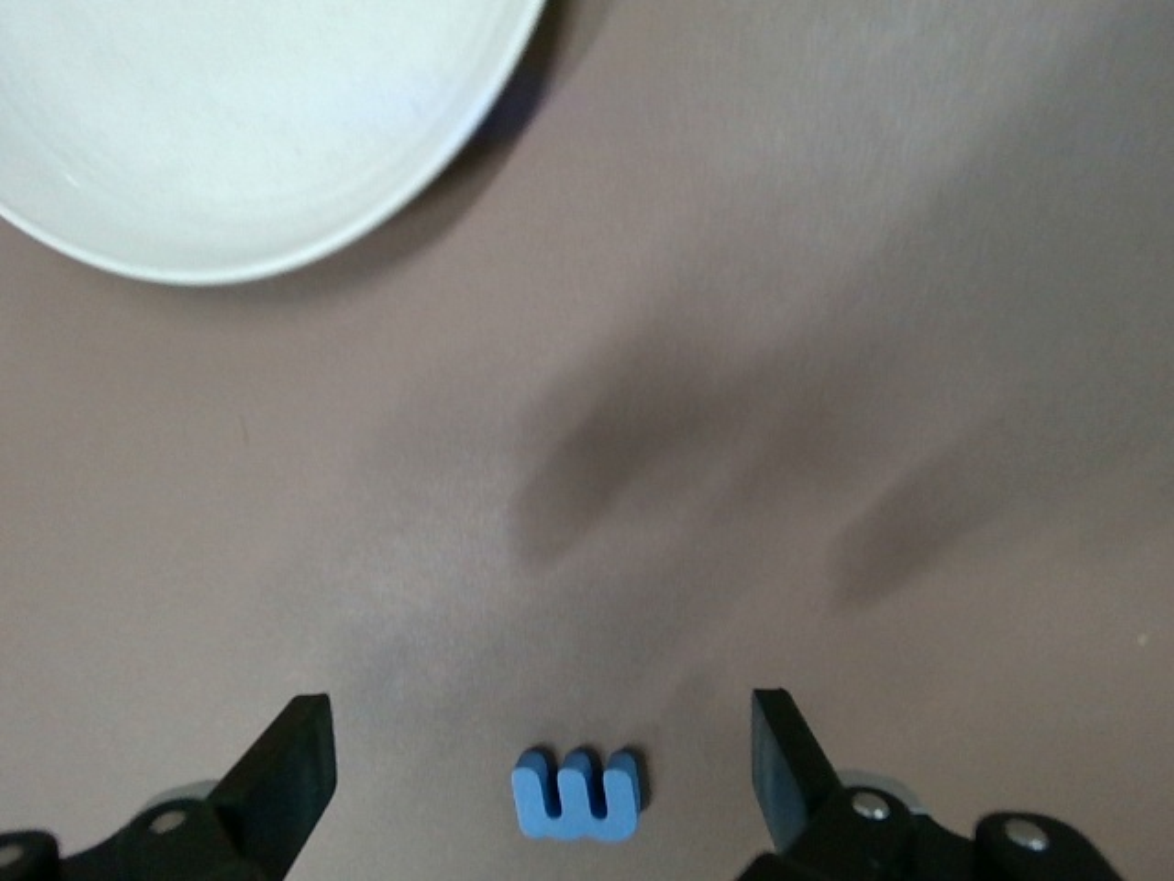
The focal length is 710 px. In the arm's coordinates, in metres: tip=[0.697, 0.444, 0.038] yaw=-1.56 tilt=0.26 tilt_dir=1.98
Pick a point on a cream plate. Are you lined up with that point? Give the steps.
Cream plate: at (210, 142)
Spot straight below the gripper: (584, 626)
Error right in the picture ~ -0.099 m
Error up in the picture ~ 0.131 m
Picture right, in the arm's axes = (cos(yaw), sin(yaw)) = (cos(-1.56), sin(-1.56)) = (0.011, -1.000)
Picture up, in the arm's axes = (-sin(yaw), cos(yaw)) = (1.000, 0.011)
Move = error right * picture right + error up * picture up = -0.099 * (0.011, -1.000) + 0.131 * (1.000, 0.011) = (0.130, 0.100) m
Goal = tip + move = (0.697, 0.444) + (0.130, 0.100) = (0.827, 0.544) m
Length of the move = sqrt(0.130**2 + 0.100**2) = 0.164 m
Lined up (within 0.02 m)? 0.164 >= 0.02, so no
